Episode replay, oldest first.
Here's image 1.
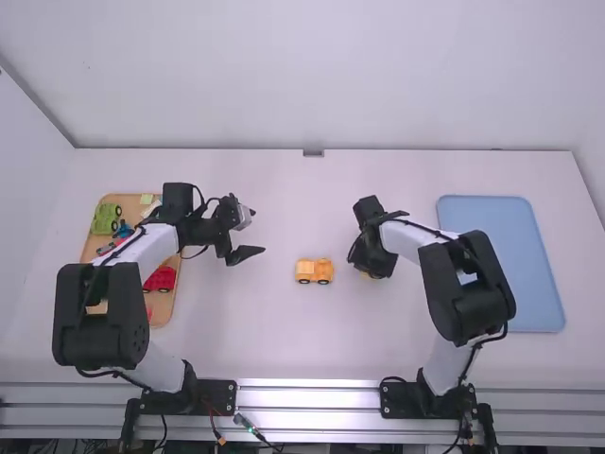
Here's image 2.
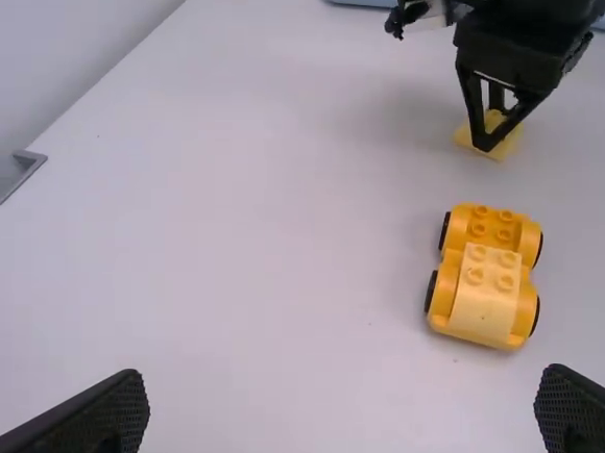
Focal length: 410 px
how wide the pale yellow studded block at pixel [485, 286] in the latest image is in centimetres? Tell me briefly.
Close to 3.2 centimeters.
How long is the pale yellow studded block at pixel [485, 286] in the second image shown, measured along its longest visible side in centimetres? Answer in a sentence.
I make the pale yellow studded block at pixel [485, 286] in the second image shown about 5.3 centimeters.
